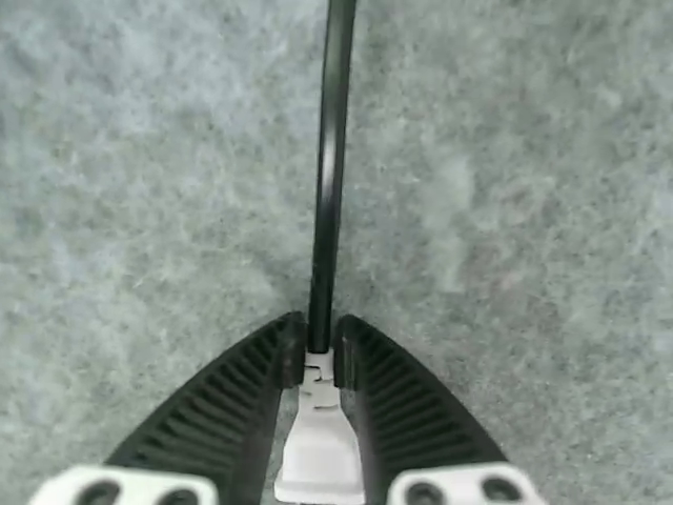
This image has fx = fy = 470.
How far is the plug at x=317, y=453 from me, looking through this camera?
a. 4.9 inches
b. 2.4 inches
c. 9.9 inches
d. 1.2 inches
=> a
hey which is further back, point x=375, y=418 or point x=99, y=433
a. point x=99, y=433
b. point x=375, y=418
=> a
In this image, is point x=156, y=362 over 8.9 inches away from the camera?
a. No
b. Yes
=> a
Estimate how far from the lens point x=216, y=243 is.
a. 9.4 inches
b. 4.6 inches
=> b
